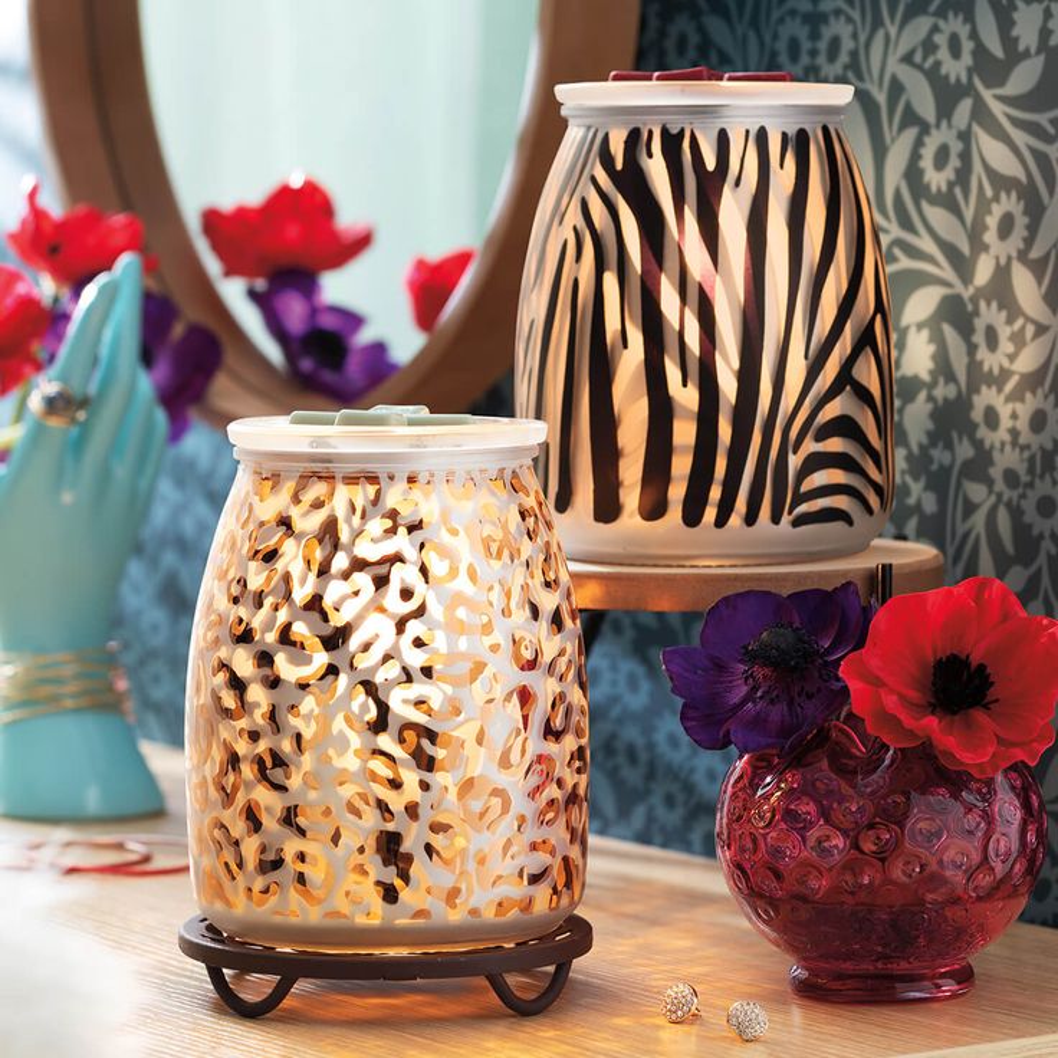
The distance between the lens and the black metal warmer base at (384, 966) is 107.0 centimeters.
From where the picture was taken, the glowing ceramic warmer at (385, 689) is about 105.6 centimeters away.
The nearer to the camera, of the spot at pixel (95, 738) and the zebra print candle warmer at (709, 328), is the zebra print candle warmer at (709, 328).
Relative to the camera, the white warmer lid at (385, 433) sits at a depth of 105.9 centimeters.
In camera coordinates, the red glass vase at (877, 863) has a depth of 109.0 centimeters.
